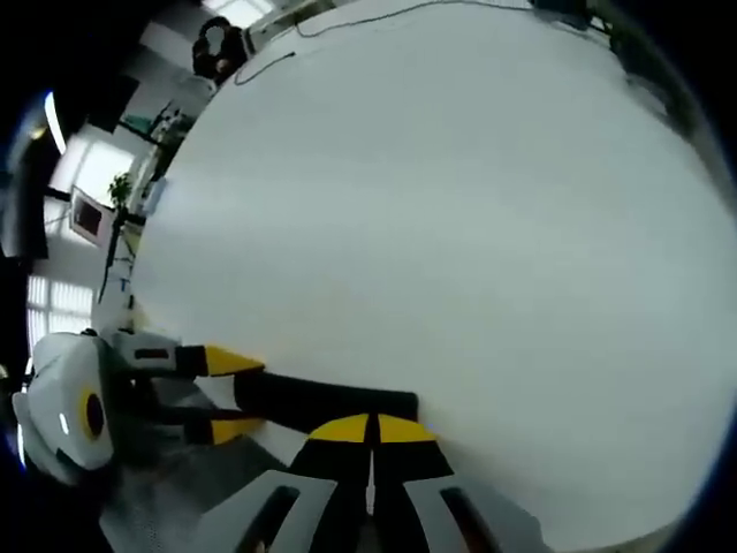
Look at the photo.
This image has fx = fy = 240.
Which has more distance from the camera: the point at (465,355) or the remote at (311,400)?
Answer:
Farther: the remote at (311,400)
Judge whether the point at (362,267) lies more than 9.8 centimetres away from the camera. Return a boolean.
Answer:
true
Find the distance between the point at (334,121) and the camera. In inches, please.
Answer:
About 7.5 inches from the camera.
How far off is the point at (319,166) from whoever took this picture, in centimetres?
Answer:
It's 18.6 centimetres away.
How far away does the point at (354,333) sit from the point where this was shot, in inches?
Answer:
I'd say 5.8 inches.
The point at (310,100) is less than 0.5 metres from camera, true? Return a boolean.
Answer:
true
